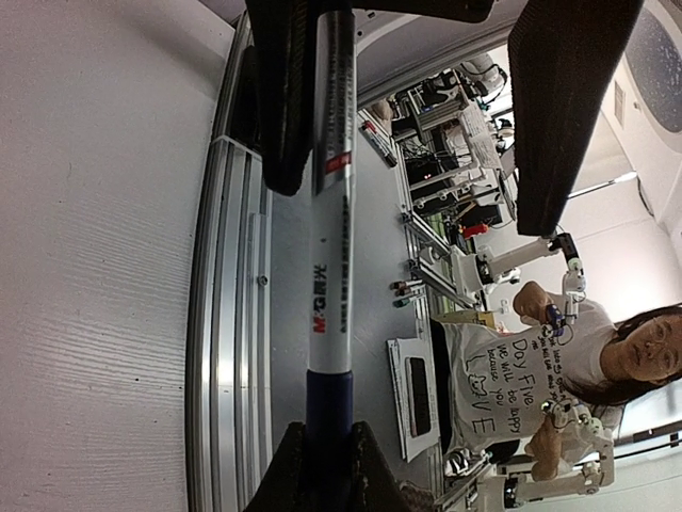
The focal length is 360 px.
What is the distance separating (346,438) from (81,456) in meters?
0.260

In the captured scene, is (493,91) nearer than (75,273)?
No

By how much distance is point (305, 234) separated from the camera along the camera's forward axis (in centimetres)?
50.8

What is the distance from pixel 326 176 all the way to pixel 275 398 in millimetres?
351

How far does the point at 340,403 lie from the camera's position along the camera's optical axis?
0.077 m

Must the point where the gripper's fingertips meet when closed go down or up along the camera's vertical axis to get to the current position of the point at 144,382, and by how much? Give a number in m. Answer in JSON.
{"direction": "down", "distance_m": 0.063}

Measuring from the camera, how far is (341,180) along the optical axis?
81 mm

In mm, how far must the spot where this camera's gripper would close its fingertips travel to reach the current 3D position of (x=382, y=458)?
25

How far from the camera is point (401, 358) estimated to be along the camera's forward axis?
614 mm

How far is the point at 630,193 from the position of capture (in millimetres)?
3310

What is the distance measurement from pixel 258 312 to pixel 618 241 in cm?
443.0

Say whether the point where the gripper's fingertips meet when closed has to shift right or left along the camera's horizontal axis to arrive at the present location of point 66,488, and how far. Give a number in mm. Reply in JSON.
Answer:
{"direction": "left", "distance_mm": 200}

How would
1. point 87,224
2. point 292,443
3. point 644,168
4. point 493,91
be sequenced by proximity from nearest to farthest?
point 292,443 → point 87,224 → point 493,91 → point 644,168

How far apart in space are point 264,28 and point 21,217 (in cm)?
27.6

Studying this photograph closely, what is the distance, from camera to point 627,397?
0.662 m

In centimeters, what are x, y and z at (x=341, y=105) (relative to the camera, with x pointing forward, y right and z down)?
(8.2, 0.2, -3.4)

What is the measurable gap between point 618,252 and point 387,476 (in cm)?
453.0

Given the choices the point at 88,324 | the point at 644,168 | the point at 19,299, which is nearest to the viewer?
the point at 19,299

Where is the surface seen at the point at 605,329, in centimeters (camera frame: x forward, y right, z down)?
(81.7, 78.3, 22.8)

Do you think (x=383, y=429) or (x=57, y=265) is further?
(x=383, y=429)

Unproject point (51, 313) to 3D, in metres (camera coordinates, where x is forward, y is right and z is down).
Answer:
(0.222, -0.218, 0.050)

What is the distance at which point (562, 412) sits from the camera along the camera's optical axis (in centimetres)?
67.6

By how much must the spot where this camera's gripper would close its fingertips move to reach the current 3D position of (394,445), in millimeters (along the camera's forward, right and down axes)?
(445, 105, 274)

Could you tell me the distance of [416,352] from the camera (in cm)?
67.4

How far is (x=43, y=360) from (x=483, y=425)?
995 mm

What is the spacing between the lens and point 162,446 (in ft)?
0.862

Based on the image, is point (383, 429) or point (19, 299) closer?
point (19, 299)
